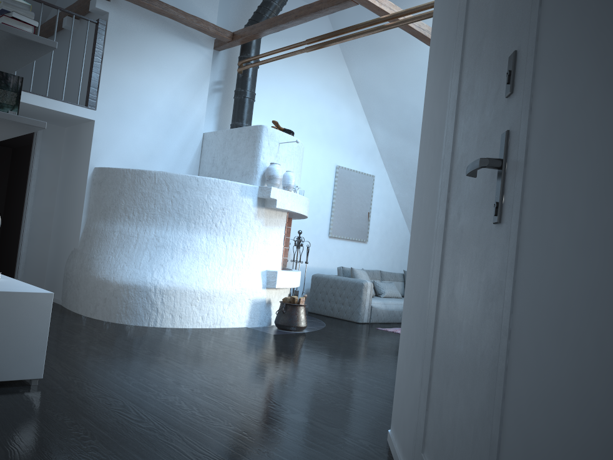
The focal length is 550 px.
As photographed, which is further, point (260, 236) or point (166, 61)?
point (166, 61)

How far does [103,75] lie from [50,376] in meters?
4.10

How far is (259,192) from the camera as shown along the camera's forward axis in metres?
6.30

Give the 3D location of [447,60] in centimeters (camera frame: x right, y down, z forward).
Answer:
(58, -70, 228)

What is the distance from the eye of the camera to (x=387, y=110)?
925 centimetres

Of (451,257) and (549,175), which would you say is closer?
(549,175)

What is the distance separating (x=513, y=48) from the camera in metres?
1.31

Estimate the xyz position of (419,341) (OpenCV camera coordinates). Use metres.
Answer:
(0.45, 0.45, 2.22)

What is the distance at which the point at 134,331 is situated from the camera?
16.6 ft

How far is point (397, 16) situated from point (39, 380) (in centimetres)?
434

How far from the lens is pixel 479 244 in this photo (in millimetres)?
1459

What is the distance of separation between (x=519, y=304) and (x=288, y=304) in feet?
17.3

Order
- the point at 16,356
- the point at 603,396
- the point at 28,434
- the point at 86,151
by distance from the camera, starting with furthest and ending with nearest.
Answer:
the point at 86,151 → the point at 16,356 → the point at 28,434 → the point at 603,396

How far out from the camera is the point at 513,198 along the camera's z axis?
1187mm

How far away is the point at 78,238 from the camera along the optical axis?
619 cm

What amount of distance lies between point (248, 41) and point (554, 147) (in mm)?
6568

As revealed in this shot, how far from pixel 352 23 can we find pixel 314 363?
6.06 m

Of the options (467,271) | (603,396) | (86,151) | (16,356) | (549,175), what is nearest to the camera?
(603,396)

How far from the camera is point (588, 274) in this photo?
81 centimetres

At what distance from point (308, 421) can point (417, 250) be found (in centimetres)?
110

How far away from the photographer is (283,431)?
270 cm

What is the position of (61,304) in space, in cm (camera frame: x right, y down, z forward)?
(-278, 85, 630)

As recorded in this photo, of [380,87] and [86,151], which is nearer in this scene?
[86,151]
